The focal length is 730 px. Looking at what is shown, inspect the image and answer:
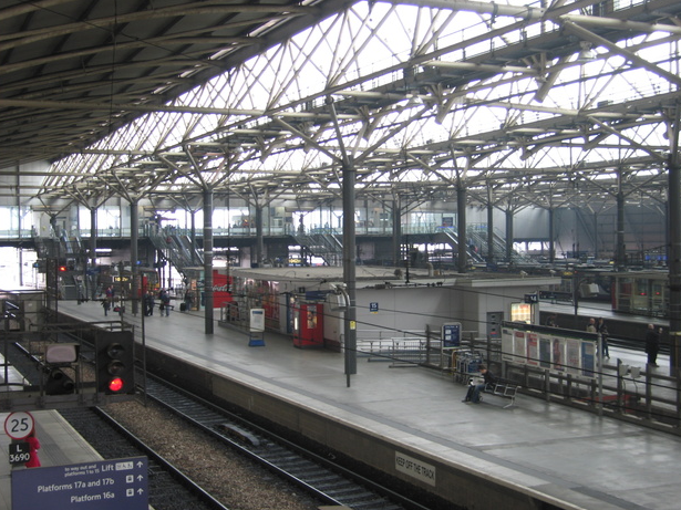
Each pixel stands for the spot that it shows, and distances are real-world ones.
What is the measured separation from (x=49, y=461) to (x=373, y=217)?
200ft

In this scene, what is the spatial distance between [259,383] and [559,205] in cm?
4863

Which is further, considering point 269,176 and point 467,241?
point 467,241

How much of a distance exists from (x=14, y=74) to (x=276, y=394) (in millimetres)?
10165

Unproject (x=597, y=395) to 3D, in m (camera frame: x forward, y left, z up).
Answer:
(16.07, -5.68, -3.11)

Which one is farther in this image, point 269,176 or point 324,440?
point 269,176

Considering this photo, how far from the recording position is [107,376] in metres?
9.31

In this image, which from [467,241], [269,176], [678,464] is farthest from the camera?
[467,241]

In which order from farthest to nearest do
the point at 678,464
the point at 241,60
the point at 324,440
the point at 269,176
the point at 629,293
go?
the point at 269,176 > the point at 629,293 > the point at 241,60 > the point at 324,440 > the point at 678,464

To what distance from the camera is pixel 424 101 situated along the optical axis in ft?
63.4

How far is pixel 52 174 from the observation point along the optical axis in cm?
3598

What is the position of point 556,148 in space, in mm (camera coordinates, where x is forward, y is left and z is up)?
(41515, -12318, 6064)

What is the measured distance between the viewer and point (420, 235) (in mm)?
69197

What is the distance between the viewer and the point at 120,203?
6368 cm

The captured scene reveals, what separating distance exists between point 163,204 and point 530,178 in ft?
112

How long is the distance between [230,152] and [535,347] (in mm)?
15330

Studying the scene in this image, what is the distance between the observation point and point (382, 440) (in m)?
13.1

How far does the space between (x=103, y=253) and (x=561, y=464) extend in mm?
57350

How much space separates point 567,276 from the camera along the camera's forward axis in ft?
107

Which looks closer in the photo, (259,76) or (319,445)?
(319,445)

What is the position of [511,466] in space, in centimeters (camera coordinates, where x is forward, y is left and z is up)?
(1156, -271, -336)

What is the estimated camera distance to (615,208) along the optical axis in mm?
70983

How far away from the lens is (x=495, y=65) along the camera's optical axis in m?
16.5
